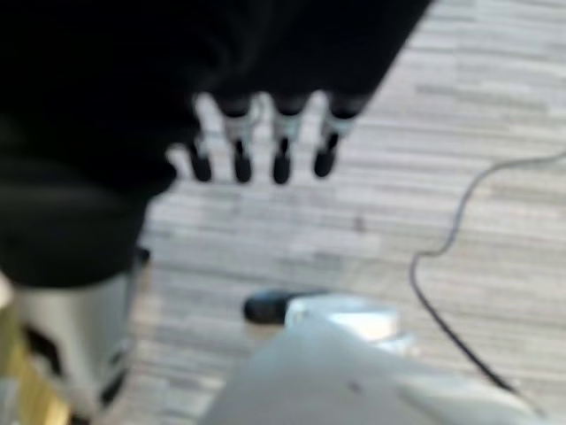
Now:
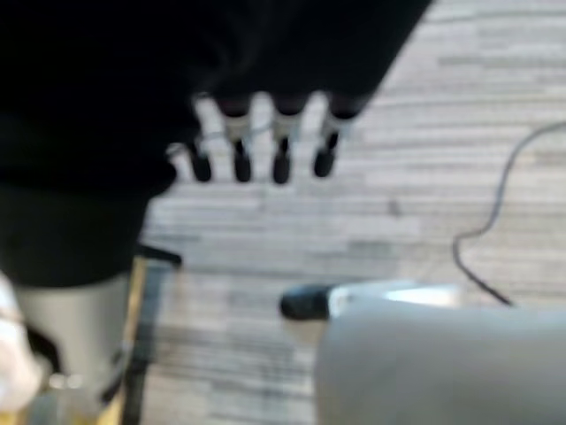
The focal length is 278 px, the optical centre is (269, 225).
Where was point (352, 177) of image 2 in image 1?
[324, 191]
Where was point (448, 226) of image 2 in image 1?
[407, 246]
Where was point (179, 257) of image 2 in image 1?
[147, 252]
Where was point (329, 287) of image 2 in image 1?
[291, 295]
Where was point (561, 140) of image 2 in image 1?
[517, 176]
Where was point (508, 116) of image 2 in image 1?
[473, 149]
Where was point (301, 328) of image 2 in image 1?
[261, 331]
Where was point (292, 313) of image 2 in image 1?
[254, 317]
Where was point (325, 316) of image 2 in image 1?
[285, 322]
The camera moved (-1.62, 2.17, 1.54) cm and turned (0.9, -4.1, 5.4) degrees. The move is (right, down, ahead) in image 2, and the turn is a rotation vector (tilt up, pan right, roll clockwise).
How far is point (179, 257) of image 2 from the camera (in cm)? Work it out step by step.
Same point in image 1: (147, 252)
Lens distortion: small
Corrected for the turn = (147, 252) rotated by (-0.9, 4.1, -5.4) degrees = (173, 266)
Disparity in y = 266 - 257 = 9 px, too small to triangulate
Depth ≈ 58.1 cm
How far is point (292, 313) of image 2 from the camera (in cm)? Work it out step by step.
Same point in image 1: (254, 317)
Lens distortion: small
Corrected for the turn = (254, 317) rotated by (-0.9, 4.1, -5.4) degrees = (283, 322)
Disparity in x = 283 - 292 = -9 px, too small to triangulate
Depth ≈ 52.9 cm
